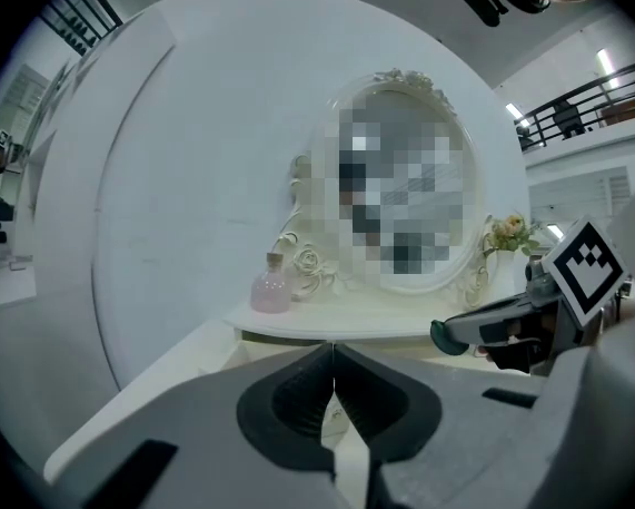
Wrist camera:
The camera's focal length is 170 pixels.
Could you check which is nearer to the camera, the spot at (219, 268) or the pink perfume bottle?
The pink perfume bottle is closest.
